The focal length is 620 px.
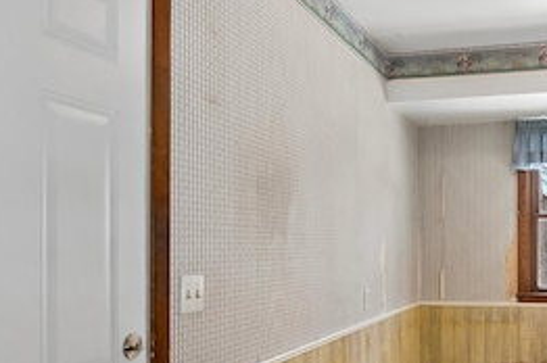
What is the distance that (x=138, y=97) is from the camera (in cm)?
182

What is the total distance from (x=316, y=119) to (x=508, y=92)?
1.50 metres

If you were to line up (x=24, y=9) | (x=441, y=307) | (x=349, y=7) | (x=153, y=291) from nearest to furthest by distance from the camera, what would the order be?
(x=24, y=9), (x=153, y=291), (x=349, y=7), (x=441, y=307)

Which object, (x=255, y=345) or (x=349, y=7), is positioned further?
(x=349, y=7)

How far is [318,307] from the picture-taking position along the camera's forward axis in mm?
2891

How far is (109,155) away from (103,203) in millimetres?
124

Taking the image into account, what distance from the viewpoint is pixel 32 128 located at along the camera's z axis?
1.49 metres

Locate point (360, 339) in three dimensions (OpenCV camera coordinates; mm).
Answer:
(483, 883, 3386)

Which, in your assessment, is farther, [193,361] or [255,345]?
[255,345]

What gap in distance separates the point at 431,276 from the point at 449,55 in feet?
5.63

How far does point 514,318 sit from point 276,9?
2942 millimetres

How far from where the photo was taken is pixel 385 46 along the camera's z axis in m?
3.93

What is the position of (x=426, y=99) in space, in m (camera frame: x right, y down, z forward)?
(1.00, -0.54, 3.95)

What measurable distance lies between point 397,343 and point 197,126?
2560mm

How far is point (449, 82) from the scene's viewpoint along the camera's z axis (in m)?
3.88

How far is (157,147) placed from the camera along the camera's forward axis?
1.84 m

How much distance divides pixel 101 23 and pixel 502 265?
358 centimetres

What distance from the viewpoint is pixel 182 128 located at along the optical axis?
2005 millimetres

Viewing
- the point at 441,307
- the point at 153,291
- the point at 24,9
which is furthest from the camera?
the point at 441,307

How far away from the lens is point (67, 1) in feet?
5.29

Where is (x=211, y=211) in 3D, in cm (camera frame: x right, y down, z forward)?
(-18, 10, 212)

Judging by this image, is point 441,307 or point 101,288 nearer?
point 101,288

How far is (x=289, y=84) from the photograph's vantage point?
2699 millimetres
